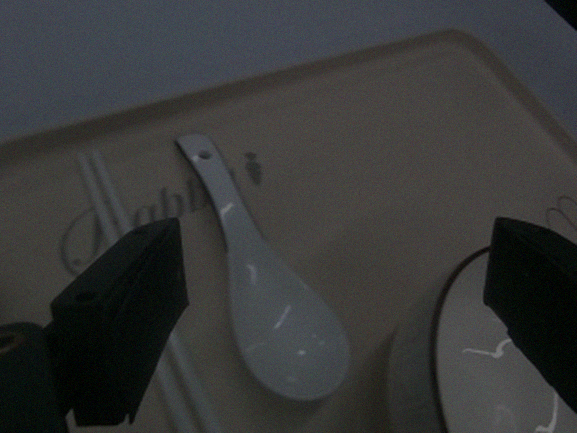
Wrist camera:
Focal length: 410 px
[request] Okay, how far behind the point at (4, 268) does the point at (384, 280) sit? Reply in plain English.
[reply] by 5.6cm
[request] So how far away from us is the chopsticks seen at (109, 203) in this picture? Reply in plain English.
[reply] That's 17.3cm.
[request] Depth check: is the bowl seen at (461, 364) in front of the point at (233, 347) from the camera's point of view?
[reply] no
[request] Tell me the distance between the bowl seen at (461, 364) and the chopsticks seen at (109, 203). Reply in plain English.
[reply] Somewhere around 17.9cm.
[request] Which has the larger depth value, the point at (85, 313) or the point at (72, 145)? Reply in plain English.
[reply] Farther: the point at (72, 145)
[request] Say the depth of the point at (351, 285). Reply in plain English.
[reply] Estimated at 19.6cm.
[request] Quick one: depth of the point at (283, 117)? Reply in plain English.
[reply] 23.1cm or so.
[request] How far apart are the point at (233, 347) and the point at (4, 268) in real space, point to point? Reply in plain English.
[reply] Straight line: 8.9cm.
